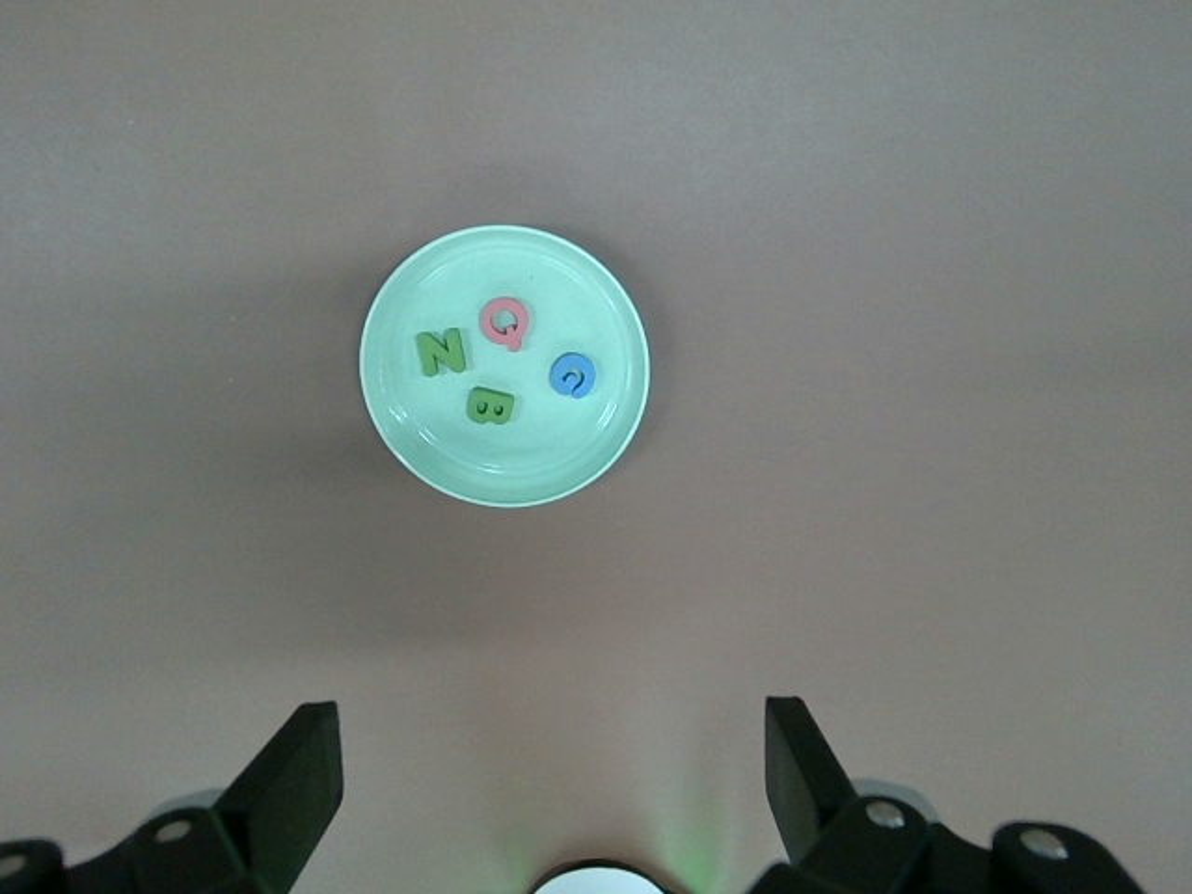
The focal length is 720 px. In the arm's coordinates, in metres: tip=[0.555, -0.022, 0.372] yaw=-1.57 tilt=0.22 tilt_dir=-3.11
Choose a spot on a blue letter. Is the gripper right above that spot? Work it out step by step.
Blue letter: at (576, 377)
Where the gripper would land: (574, 364)
Error right in the image ≈ 0.001 m
Error up in the image ≈ -0.009 m
Image right, in the arm's axes = (cos(yaw), sin(yaw)) = (cos(-1.57), sin(-1.57)) = (0.001, -1.000)
Image up, in the arm's axes = (-sin(yaw), cos(yaw)) = (1.000, 0.001)
Move = error right × image right + error up × image up = 0.001 × (0.001, -1.000) + (-0.009) × (1.000, 0.001) = (-0.009, -0.001) m
Goal = tip + move = (0.555, -0.022) + (-0.009, -0.001) = (0.546, -0.023) m
Length of the move = √((-0.009)² + (-0.001)²) = 0.009 m
Lined up (within 0.02 m)? 0.009 < 0.02, so yes
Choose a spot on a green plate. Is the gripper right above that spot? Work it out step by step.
Green plate: at (505, 365)
Where the gripper would land: (574, 364)
Error right in the image ≈ -0.049 m
Error up in the image ≈ -0.001 m
Image right, in the arm's axes = (cos(yaw), sin(yaw)) = (cos(-1.57), sin(-1.57)) = (0.001, -1.000)
Image up, in the arm's axes = (-sin(yaw), cos(yaw)) = (1.000, 0.001)
Move = error right × image right + error up × image up = -0.049 × (0.001, -1.000) + (-0.001) × (1.000, 0.001) = (-0.001, 0.049) m
Goal = tip + move = (0.555, -0.022) + (-0.001, 0.049) = (0.554, 0.027) m
Length of the move = √((-0.001)² + 0.049²) = 0.049 m
Lined up (within 0.02 m)? 0.049 ≥ 0.02, so no
